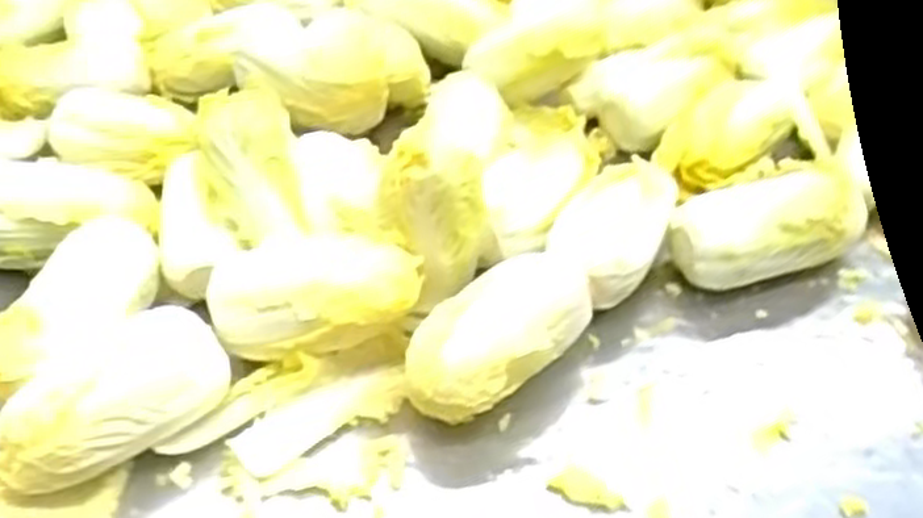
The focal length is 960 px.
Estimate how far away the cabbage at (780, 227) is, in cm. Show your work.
Edge pixels: (671, 257), (866, 203)
True size ≈ 14.8 cm
Size in the image = √((866 − 671)² + (257 − 203)²) = 202 px
Distance from the camera = focal length × true size / size in the image = 960 × 14.8 / 202 = 70.3 cm
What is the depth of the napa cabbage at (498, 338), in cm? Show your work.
Edge pixels: (406, 396), (585, 270)
True size ≈ 13.8 cm
Size in the image = √((585 − 406)² + (396 − 270)²) = 219 px
Distance from the camera = focal length × true size / size in the image = 960 × 13.8 / 219 = 60.5 cm
